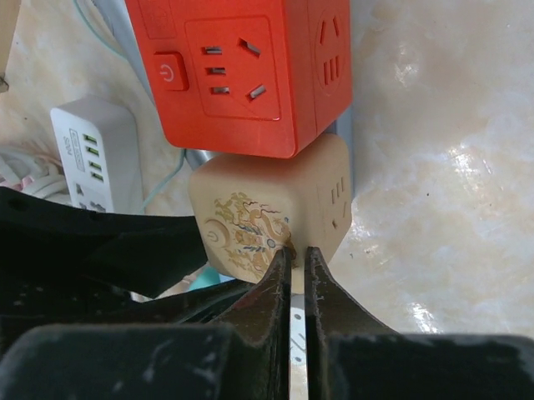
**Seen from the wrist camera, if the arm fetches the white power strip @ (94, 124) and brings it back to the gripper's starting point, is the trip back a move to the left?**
No

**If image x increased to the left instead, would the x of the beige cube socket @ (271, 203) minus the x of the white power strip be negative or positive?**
Negative

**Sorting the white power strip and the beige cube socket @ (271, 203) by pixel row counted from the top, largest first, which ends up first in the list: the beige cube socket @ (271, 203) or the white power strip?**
The beige cube socket

